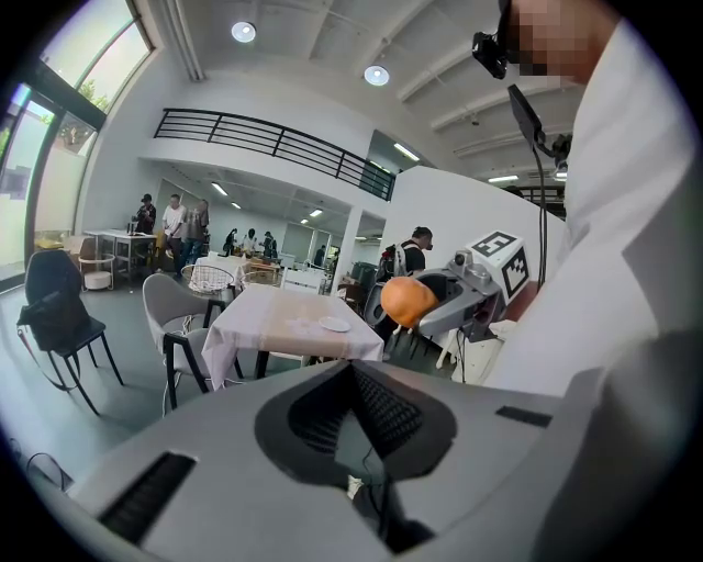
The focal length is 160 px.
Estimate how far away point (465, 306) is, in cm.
16.6
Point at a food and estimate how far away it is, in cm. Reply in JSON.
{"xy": [406, 299], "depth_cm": 18.5}
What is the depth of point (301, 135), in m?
2.845
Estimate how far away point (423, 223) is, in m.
3.072
